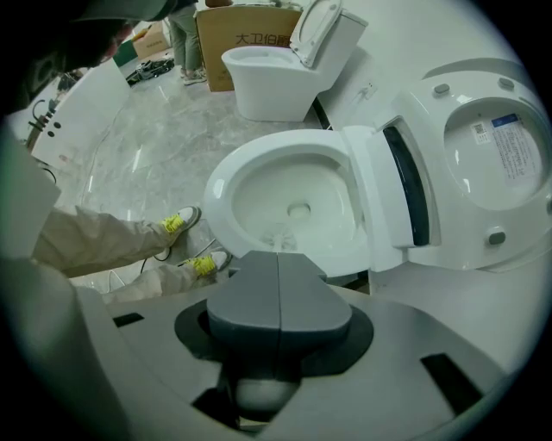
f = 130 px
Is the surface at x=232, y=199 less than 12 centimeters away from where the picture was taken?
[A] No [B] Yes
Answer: A
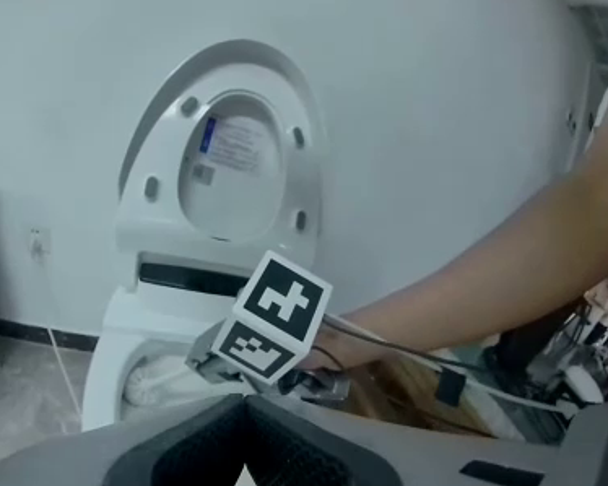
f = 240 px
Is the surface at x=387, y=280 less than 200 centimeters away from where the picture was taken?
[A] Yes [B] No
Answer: A
